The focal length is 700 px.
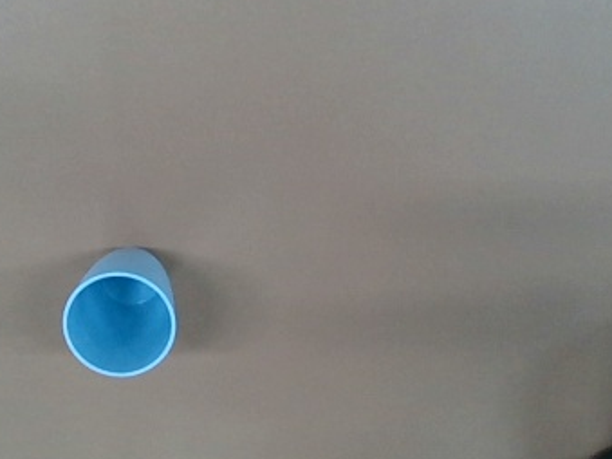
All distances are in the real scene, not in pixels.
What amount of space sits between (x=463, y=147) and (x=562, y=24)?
4.52 inches

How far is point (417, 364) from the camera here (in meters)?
0.625

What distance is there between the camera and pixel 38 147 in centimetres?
53.6

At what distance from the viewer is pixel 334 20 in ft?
1.769

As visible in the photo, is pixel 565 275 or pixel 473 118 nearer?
pixel 473 118

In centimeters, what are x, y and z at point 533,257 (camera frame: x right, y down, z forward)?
(18.6, 2.4, 61.0)

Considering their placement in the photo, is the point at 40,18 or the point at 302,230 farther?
the point at 302,230

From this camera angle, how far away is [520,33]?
56.0cm

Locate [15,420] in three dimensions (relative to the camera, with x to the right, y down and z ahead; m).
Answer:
(-0.261, 0.172, 0.596)

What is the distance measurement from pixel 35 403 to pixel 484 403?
400mm

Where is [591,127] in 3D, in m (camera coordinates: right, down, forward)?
(0.222, -0.080, 0.586)

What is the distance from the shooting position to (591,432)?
664mm

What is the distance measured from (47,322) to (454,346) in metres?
0.351

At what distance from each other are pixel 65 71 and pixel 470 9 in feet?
1.022

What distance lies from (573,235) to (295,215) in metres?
0.230

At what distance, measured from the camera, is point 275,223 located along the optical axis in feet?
1.890

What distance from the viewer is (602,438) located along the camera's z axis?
2.186 ft

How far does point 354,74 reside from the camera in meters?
0.552

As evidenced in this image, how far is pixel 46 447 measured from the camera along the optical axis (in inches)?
23.88

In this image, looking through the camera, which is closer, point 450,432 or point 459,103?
point 459,103

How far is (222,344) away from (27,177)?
8.48 inches

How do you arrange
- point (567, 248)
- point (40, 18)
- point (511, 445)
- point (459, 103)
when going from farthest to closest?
point (511, 445), point (567, 248), point (459, 103), point (40, 18)

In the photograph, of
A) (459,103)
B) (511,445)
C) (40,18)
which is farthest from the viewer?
(511,445)
